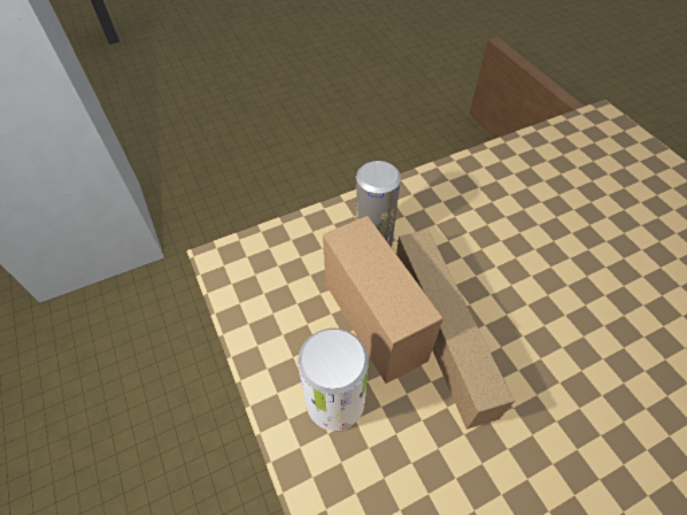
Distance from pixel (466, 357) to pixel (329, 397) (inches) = 6.4
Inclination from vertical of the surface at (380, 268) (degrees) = 90
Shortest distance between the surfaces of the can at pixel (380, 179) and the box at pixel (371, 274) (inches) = 0.7
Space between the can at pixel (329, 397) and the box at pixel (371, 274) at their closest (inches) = 1.1
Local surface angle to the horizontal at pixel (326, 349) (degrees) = 0
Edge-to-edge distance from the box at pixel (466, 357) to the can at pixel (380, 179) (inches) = 0.7
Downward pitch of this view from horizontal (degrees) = 54
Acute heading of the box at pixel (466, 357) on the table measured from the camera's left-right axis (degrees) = 74
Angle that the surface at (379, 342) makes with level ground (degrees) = 90
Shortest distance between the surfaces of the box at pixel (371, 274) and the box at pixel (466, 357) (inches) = 0.4
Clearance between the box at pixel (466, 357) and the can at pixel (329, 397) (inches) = 3.8
